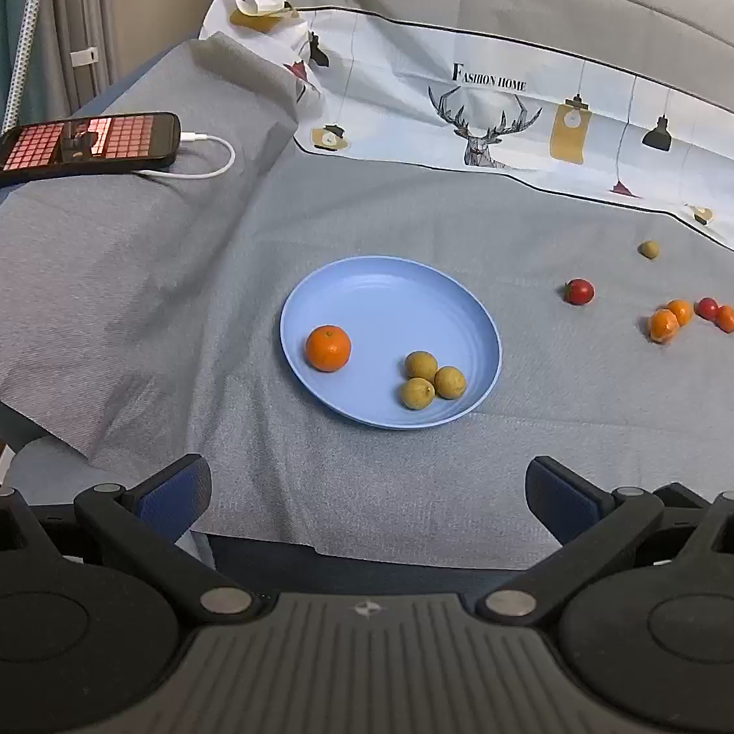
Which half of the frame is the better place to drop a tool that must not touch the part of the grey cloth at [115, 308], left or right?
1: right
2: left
1
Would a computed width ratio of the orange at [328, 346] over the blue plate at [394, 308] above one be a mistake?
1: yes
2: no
1
